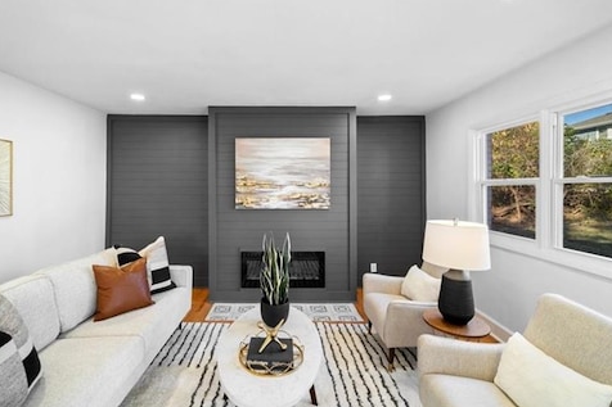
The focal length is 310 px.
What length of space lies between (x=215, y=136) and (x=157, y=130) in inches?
43.5

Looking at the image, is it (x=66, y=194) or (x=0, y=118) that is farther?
(x=66, y=194)

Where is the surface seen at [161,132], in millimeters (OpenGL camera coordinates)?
(-2140, 1044, -4266)

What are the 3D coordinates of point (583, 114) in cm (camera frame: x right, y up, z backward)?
(209, 69, -255)

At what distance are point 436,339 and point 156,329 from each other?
6.21 feet

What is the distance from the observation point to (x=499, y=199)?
11.4ft

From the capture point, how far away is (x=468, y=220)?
373cm

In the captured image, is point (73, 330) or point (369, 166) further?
point (369, 166)

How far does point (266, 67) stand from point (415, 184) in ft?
9.94

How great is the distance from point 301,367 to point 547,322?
1.30m

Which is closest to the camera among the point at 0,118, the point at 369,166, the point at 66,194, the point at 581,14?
the point at 581,14

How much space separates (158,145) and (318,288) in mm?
3022

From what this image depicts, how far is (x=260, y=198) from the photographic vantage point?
3.97 m

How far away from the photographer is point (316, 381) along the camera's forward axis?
237cm

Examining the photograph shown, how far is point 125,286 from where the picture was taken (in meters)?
2.38

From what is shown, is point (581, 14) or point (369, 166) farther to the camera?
point (369, 166)

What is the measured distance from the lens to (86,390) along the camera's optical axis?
149 cm

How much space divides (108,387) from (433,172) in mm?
4250

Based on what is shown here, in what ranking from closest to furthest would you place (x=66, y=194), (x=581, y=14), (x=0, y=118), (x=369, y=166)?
(x=581, y=14) < (x=0, y=118) < (x=66, y=194) < (x=369, y=166)

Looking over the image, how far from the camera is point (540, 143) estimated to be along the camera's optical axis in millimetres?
2810

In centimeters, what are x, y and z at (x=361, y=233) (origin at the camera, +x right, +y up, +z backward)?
(79, -42, -472)

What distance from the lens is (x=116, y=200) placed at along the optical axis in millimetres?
4257

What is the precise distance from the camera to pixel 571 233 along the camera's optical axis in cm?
269
